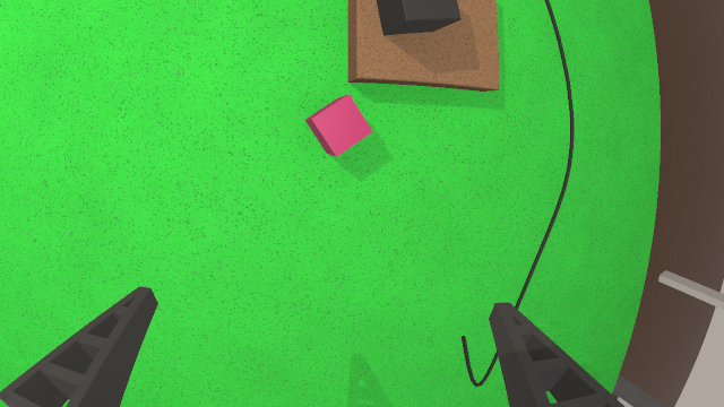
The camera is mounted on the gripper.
Input: Distance of the box seen at column 427, row 52 from the lens?
Options: 45.3 centimetres | 21.0 centimetres | 66.6 centimetres | 30.9 centimetres
Output: 21.0 centimetres
Input: Compute the depth of point column 252, row 262 in camera coordinates.
Options: 12.8 centimetres | 39.9 centimetres | 22.6 centimetres
Output: 22.6 centimetres
Input: Estimate how far from the lens point column 145, row 341 is.
Options: 21.2 centimetres | 55.4 centimetres | 34.2 centimetres | 13.1 centimetres
Output: 21.2 centimetres
Input: Depth of the cube seen at column 338, row 126 from the viewer?
Options: 28.9 centimetres | 19.9 centimetres | 13.6 centimetres
Output: 19.9 centimetres
Input: Of point column 294, row 133 and point column 632, row 107, which has the smaller depth?
Options: point column 294, row 133 | point column 632, row 107
Output: point column 294, row 133
Input: What's the straight distance from the cube seen at column 338, row 126 over to point column 294, row 133?
Options: 10.9 centimetres | 6.1 centimetres | 3.5 centimetres | 1.9 centimetres
Output: 3.5 centimetres
Input: Point column 252, row 262 from point column 138, row 224, distance?
Options: 16.2 centimetres | 8.1 centimetres
Output: 8.1 centimetres
